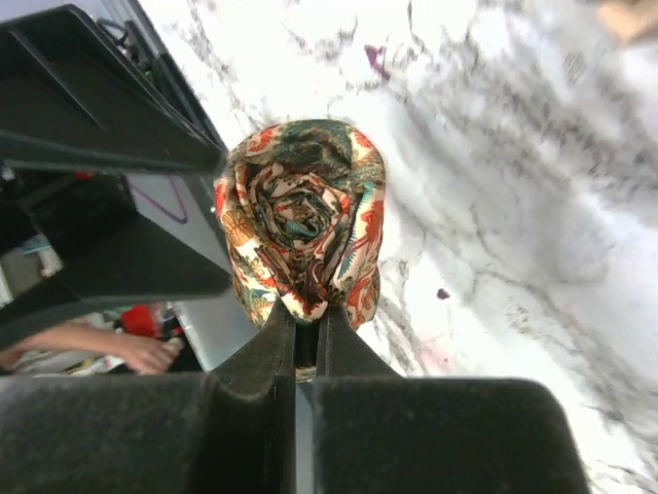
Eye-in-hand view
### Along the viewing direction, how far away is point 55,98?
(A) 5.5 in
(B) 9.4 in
A

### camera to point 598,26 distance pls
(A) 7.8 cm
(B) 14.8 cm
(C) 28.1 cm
B

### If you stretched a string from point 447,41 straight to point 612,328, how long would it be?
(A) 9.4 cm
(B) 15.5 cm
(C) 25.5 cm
B

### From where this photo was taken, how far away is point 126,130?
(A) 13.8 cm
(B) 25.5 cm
A

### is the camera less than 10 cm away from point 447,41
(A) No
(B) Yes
A

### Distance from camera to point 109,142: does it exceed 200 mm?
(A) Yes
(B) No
B

